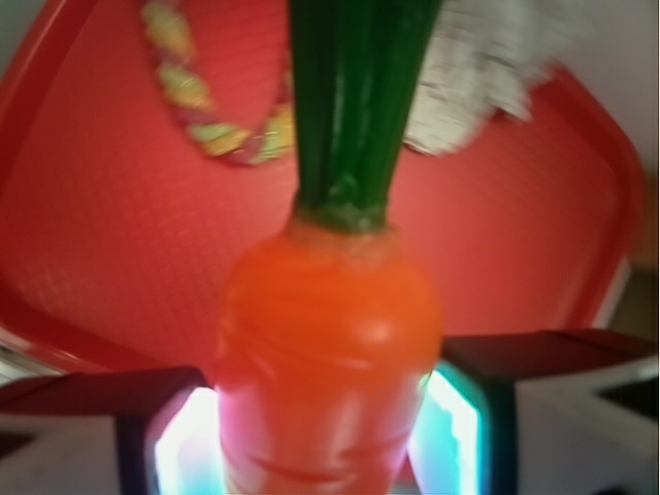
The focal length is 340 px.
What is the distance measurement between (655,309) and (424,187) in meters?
0.237

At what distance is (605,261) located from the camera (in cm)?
25.3

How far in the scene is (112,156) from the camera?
0.575 feet

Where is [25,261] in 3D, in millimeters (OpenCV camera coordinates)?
(-158, 5, 174)

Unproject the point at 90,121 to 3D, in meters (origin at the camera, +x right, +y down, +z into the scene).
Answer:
(-0.117, -0.069, 0.170)

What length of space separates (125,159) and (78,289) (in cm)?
7.7

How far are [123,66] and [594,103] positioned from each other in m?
0.297

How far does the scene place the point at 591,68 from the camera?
0.197 meters

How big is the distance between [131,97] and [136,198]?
0.173 feet

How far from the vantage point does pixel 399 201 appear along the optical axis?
0.213 metres

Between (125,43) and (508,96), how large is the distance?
22.3 centimetres

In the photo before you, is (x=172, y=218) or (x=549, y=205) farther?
(x=549, y=205)

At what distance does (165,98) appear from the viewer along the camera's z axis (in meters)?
0.175

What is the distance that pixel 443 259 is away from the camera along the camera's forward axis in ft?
0.746

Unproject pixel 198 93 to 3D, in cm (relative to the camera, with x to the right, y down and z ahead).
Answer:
(-6.0, -8.3, 17.3)

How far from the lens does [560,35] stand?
0.186 m

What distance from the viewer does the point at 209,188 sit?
0.188 meters

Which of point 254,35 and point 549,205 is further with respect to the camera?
point 549,205

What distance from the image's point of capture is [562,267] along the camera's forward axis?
0.825 feet

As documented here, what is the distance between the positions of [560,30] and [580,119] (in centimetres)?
6.7
